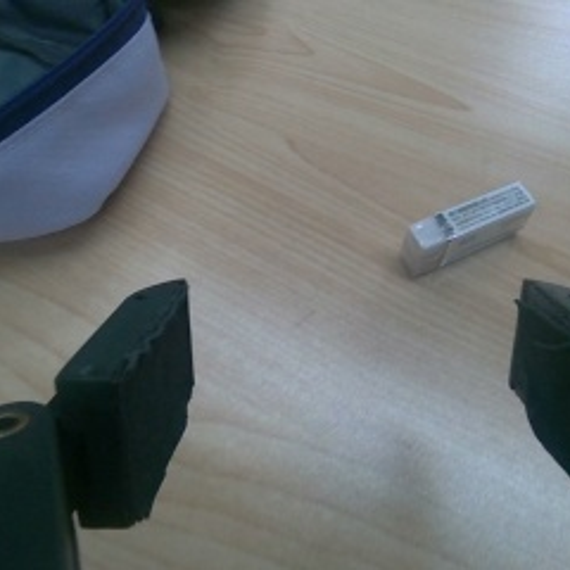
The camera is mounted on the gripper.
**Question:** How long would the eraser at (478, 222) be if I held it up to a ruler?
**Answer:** 44mm.

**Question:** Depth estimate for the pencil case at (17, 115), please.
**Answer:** 144mm.

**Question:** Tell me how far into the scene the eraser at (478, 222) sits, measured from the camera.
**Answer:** 162mm.

